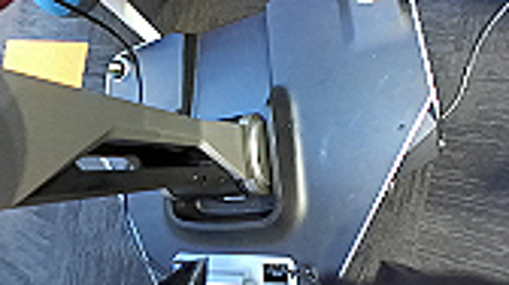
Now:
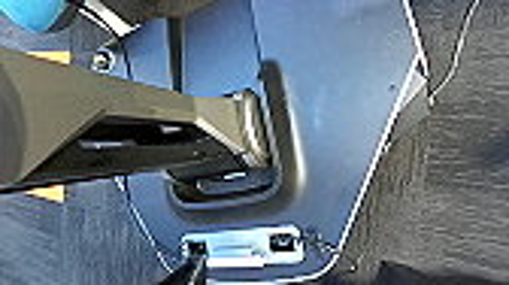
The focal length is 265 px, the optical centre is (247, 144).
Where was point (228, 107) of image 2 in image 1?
[234, 132]
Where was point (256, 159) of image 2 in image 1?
[257, 185]
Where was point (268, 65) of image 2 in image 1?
[277, 92]
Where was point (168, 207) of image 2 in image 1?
[164, 223]
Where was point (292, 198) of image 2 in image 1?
[290, 228]
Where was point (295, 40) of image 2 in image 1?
[307, 70]
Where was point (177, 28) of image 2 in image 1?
[192, 44]
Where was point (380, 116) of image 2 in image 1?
[387, 155]
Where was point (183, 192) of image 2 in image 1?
[181, 210]
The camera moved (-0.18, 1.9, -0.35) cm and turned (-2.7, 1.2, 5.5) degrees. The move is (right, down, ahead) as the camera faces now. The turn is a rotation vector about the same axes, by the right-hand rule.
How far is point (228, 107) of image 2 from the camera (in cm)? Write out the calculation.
Same point in image 1: (234, 132)
Lens distortion: small
Without the rotation = (234, 132) rotated by (2.7, -1.2, -5.5) degrees = (227, 121)
Parallax in y = 121 - 107 = 14 px
Pixels from centre = 121 - 144 = -23 px
Depth = (focal length * move down - pixels from centre * move ahead) / parallax = (265 * 1.9 - (-23) * (-0.35)) / 14 = (503.5 - 8.05) / 14 = 495.45 / 14 = 35.4 cm
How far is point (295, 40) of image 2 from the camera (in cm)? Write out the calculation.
Same point in image 1: (307, 70)
Lens distortion: small
Without the rotation = (307, 70) rotated by (2.7, -1.2, -5.5) degrees = (294, 51)
Parallax in y = 51 - 40 = 11 px
Pixels from centre = 51 - 144 = -93 px
Depth = (focal length * move down - pixels from centre * move ahead) / parallax = (265 * 1.9 - (-93) * (-0.35)) / 11 = (503.5 - 32.55) / 11 = 470.95 / 11 = 42.8 cm
